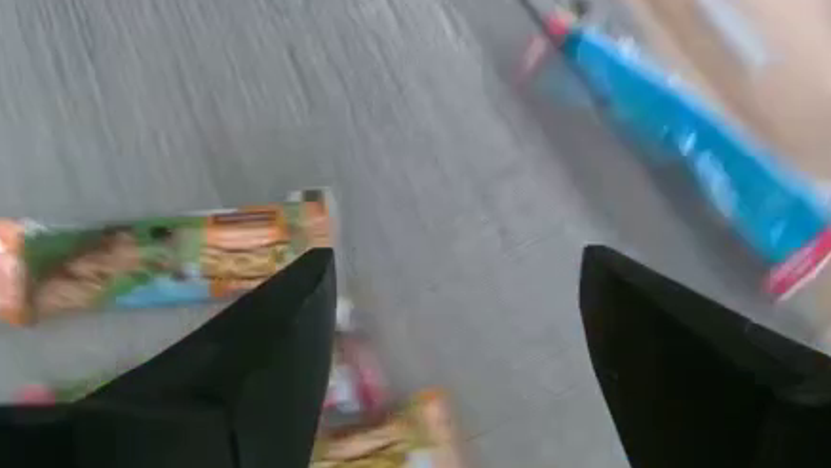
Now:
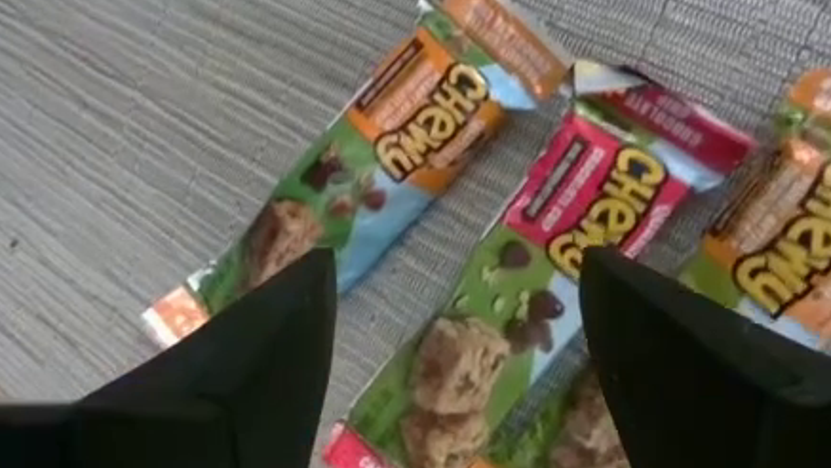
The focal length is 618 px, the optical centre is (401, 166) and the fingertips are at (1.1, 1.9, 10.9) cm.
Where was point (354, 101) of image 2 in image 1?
[214, 214]
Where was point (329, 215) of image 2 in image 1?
[148, 264]
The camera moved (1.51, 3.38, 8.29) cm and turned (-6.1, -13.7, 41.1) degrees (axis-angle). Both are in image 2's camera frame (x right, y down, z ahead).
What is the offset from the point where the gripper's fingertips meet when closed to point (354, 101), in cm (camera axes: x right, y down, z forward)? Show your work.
In image 1: (214, 214)
Lens distortion: small
With the camera's turn undone = (214, 214) rotated by (6.1, 13.7, -41.1) degrees = (408, 209)
Disparity in y = 209 − 101 = 108 px
Pixels from centre = 209 − 166 = 43 px
Depth = (focal length × move down − pixels from centre × move ahead) ÷ disparity = (618 × 3.38 − 43 × 8.29) ÷ 108 = (2088.84 − 356.47) ÷ 108 = 1732.37 ÷ 108 = 16.0 cm
Right of the camera = (x − centre x) × depth ÷ focal length = (354 − 401) × 16.0 ÷ 618 = -1.2 cm
Down from the camera = (y − centre y) × depth ÷ focal length = (101 − 166) × 16.0 ÷ 618 = -1.7 cm
Offset = (right, down, depth) − fingertips = (-1.2, -1.7, 16.0) − (1.1, 1.9, 10.9) = (-2.3, -3.6, 5.1) cm
Would the fingertips close on that exact spot? no
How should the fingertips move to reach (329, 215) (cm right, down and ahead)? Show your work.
In image 1: (148, 264)
Lens distortion: small
With the camera's turn undone = (148, 264) rotated by (6.1, 13.7, -41.1) degrees = (394, 282)
Disparity in y = 282 − 215 = 67 px
Pixels from centre = 282 − 166 = 116 px
Depth = (focal length × move down − pixels from centre × move ahead) ÷ disparity = (618 × 3.38 − 116 × 8.29) ÷ 67 = (2088.84 − 961.64) ÷ 67 = 1127.2 ÷ 67 = 16.8 cm
Right of the camera = (x − centre x) × depth ÷ focal length = (329 − 401) × 16.8 ÷ 618 = -2.0 cm
Down from the camera = (y − centre y) × depth ÷ focal length = (215 − 166) × 16.8 ÷ 618 = 1.3 cm
Offset = (right, down, depth) − fingertips = (-2.0, 1.3, 16.8) − (1.1, 1.9, 10.9) = (-3.1, -0.6, 5.9) cm
Would the fingertips close on that exact spot? no
